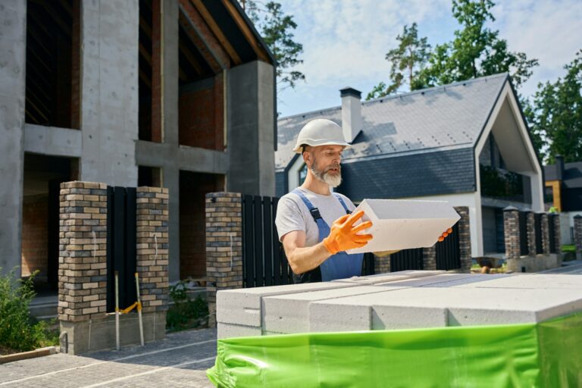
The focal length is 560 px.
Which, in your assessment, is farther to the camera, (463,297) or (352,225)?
(352,225)

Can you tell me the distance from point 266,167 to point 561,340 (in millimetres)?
13671

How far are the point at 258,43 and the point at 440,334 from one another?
47.3 ft

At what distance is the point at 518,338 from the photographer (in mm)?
2053

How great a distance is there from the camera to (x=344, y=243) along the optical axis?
10.0 feet

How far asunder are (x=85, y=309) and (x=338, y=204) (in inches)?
191

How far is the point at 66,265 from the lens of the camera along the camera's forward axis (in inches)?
303

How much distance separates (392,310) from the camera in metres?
2.36

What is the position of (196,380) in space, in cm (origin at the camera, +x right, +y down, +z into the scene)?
(-98, 195, 587)

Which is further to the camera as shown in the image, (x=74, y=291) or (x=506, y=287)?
(x=74, y=291)

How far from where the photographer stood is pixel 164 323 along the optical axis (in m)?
8.48

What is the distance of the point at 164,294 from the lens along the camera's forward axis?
334 inches

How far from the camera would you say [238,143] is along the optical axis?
52.0 ft

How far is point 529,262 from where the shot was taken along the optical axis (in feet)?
72.7

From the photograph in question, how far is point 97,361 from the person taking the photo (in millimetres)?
7074

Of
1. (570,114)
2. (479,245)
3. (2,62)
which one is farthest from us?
(570,114)

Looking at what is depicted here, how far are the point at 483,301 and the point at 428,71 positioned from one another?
39.3 metres

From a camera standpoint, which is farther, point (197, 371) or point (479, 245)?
point (479, 245)

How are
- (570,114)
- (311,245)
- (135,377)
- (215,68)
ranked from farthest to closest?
(570,114)
(215,68)
(135,377)
(311,245)

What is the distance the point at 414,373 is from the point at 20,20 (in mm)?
10914

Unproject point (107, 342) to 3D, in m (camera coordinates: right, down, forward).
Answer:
(-2.56, 2.07, 7.83)

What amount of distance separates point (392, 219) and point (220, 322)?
1115mm

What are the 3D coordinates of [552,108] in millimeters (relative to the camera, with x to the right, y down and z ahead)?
(25510, -8331, 54938)
